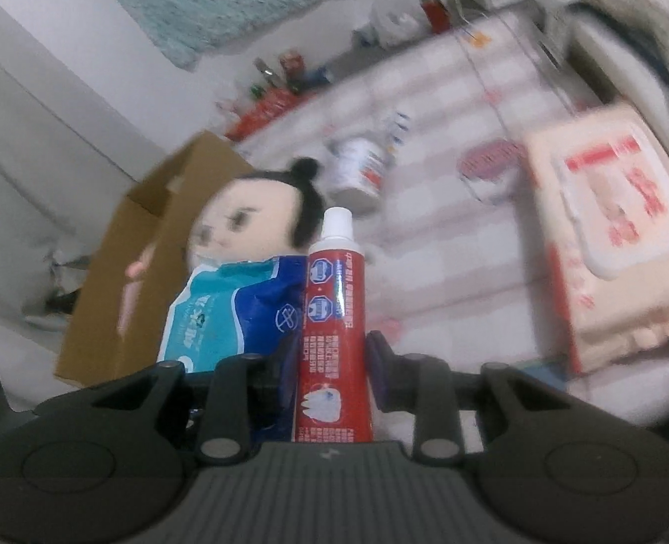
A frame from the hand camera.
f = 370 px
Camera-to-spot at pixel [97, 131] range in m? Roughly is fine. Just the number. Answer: 1.3
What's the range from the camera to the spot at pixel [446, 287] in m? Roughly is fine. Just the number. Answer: 0.3
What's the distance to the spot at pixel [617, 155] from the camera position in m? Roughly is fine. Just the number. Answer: 0.2
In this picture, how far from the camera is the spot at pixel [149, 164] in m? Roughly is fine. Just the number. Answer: 1.5
